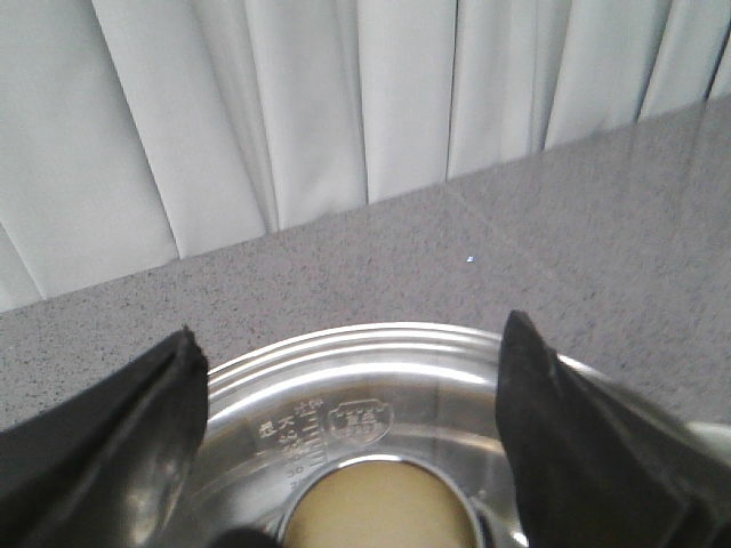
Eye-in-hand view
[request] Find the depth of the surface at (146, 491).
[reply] 3.3 inches
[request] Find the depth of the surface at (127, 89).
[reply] 15.7 inches
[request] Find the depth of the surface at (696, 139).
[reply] 24.8 inches
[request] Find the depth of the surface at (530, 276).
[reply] 18.2 inches
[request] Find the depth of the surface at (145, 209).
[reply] 18.3 inches
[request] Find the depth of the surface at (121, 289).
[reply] 18.9 inches
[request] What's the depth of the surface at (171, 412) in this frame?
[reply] 3.6 inches
